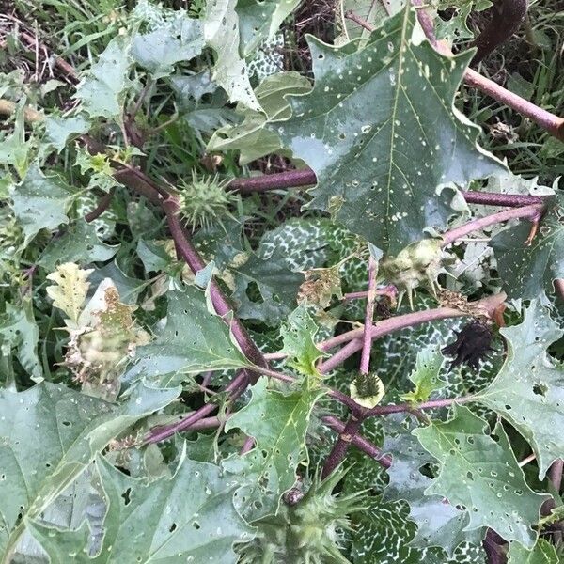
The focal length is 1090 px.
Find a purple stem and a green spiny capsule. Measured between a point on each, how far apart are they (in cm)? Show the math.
Purple stem: at (213, 287), depth ≈ 63.6 cm
Green spiny capsule: at (305, 528), depth ≈ 53.4 cm
Offset across the image ≈ 12.8 cm
Depth offset = 63.6 - 53.4 = 10.2 cm
Distance = √(offset across the image² + depth offset²) = √(12.8² + 10.2²) = 16.4 cm
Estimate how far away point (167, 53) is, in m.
0.70
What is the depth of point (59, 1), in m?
0.83
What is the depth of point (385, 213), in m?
0.51
